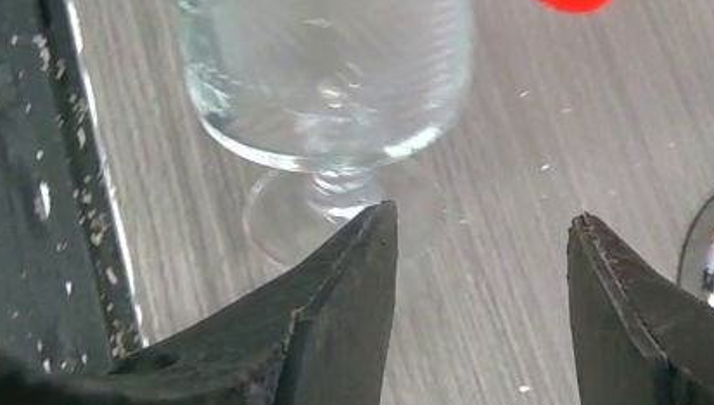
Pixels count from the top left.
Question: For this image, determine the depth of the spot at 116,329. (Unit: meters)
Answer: 0.258 m.

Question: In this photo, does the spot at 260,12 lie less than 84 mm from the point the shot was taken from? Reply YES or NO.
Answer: NO.

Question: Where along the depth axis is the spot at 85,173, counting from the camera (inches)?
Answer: 10.5 in.

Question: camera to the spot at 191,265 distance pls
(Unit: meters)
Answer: 0.269 m.

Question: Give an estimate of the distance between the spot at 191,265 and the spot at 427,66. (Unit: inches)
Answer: 5.5 in.

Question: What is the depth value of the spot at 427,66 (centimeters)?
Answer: 15.9 cm.

